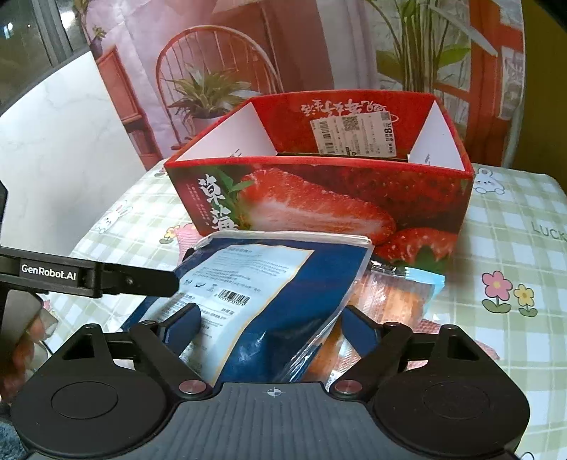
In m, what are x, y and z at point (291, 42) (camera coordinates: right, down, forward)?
(0.039, -0.400, 0.401)

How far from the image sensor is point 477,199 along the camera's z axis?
292 millimetres

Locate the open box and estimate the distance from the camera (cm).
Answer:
[318, 198], 22.1 cm

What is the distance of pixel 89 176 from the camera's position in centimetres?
95.8

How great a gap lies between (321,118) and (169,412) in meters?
0.418

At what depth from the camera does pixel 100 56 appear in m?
0.603

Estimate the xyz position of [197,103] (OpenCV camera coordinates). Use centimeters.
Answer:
(-19.2, -37.8, 60.0)

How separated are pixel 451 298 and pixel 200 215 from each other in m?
0.296

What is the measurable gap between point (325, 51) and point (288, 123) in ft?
0.614

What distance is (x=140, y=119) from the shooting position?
2.531 ft

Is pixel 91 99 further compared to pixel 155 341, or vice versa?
pixel 91 99

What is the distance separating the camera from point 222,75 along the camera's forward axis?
20.08 inches

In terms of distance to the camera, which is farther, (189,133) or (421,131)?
(189,133)

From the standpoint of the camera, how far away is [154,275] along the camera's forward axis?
15.2 cm

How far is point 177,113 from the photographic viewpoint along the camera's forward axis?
670 mm

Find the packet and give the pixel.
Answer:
[284, 282]

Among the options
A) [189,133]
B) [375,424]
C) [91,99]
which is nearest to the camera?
[375,424]

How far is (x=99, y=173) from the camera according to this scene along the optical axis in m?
0.984

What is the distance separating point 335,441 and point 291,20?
0.566 metres
